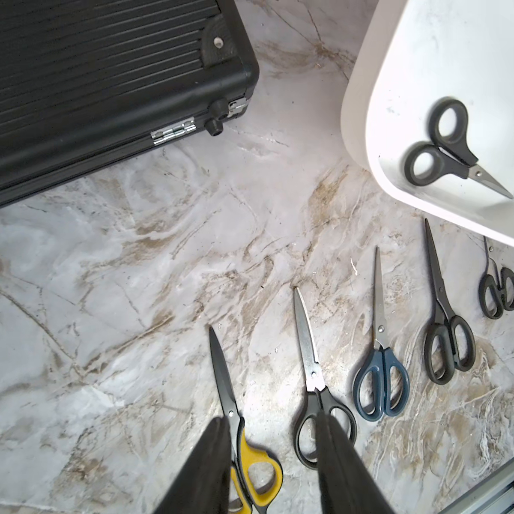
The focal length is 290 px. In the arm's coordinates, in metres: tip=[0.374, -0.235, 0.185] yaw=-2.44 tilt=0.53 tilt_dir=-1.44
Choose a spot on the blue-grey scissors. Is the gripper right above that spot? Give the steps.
Blue-grey scissors: pixel (381, 361)
Spot straight below the gripper: (219, 319)
Error right in the picture ≈ 0.162 m
Error up in the picture ≈ -0.049 m
Picture right, in the arm's axes = (cos(yaw), sin(yaw)) = (cos(-2.44), sin(-2.44)) = (-0.764, -0.645)
Picture up, in the arm's axes = (-sin(yaw), cos(yaw)) = (0.645, -0.764)
Move = error right × picture right + error up × picture up = 0.162 × (-0.764, -0.645) + (-0.049) × (0.645, -0.764) = (-0.155, -0.067) m
Goal = tip + move = (0.374, -0.235) + (-0.155, -0.067) = (0.219, -0.302) m
Length of the move = √((-0.155)² + (-0.067)²) = 0.169 m
Lined up (within 0.02 m)? 0.169 ≥ 0.02, so no
